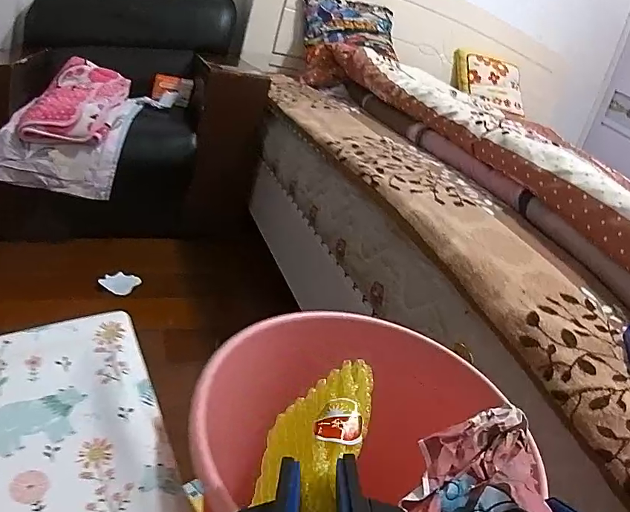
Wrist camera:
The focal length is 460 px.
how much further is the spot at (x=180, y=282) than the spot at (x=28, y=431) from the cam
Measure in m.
The camera's distance to the spot at (x=180, y=282) is greater than its distance to the spot at (x=28, y=431) by 0.995 meters.

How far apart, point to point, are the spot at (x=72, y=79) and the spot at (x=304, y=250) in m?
The distance of the spot at (x=72, y=79) from the spot at (x=304, y=250) is about 0.932 meters.

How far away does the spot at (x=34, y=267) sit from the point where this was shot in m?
Seen from the camera, the spot at (x=34, y=267) lies at a depth of 1.113 meters.

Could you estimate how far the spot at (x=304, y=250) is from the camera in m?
The estimated depth of the spot at (x=304, y=250) from the camera is 1.053 meters.

